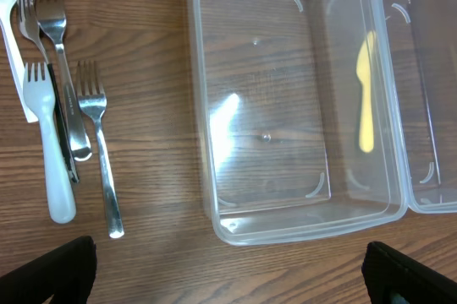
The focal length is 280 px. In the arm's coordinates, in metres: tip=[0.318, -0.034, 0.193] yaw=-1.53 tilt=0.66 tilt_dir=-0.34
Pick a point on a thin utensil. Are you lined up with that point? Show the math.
Thin utensil: at (39, 95)
Going straight down, the gripper lands at: (175, 211)
Offset right in the image ≈ -0.133 m
Offset up in the image ≈ 0.109 m
Image right, in the arm's axes = (cos(yaw), sin(yaw)) = (cos(-1.53), sin(-1.53)) = (0.041, -0.999)
Image up, in the arm's axes = (-sin(yaw), cos(yaw)) = (0.999, 0.041)
Move = offset right × image right + offset up × image up = -0.133 × (0.041, -0.999) + 0.109 × (0.999, 0.041) = (0.103, 0.137) m
New position = tip + move = (0.318, -0.034) + (0.103, 0.137) = (0.421, 0.103) m
Length of the move = √(0.103² + 0.137²) = 0.171 m
Lined up (within 0.02 m)? 0.171 ≥ 0.02, so no
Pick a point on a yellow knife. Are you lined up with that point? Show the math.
Yellow knife: at (366, 136)
Going straight down, the gripper lands at: (175, 211)
Offset right in the image ≈ 0.194 m
Offset up in the image ≈ 0.080 m
Image right, in the arm's axes = (cos(yaw), sin(yaw)) = (cos(-1.53), sin(-1.53)) = (0.041, -0.999)
Image up, in the arm's axes = (-sin(yaw), cos(yaw)) = (0.999, 0.041)
Move = offset right × image right + offset up × image up = 0.194 × (0.041, -0.999) + 0.080 × (0.999, 0.041) = (0.088, -0.191) m
New position = tip + move = (0.318, -0.034) + (0.088, -0.191) = (0.406, -0.225) m
Length of the move = √(0.088² + (-0.191)²) = 0.210 m
Lined up (within 0.02 m)? 0.210 ≥ 0.02, so no
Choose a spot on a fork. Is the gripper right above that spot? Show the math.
Fork: at (90, 89)
Going straight down, the gripper lands at: (175, 211)
Offset right in the image ≈ -0.091 m
Offset up in the image ≈ 0.123 m
Image right, in the arm's axes = (cos(yaw), sin(yaw)) = (cos(-1.53), sin(-1.53)) = (0.041, -0.999)
Image up, in the arm's axes = (-sin(yaw), cos(yaw)) = (0.999, 0.041)
Move = offset right × image right + offset up × image up = -0.091 × (0.041, -0.999) + 0.123 × (0.999, 0.041) = (0.119, 0.096) m
New position = tip + move = (0.318, -0.034) + (0.119, 0.096) = (0.437, 0.062) m
Length of the move = √(0.119² + 0.096²) = 0.153 m
Lined up (within 0.02 m)? 0.153 ≥ 0.02, so no
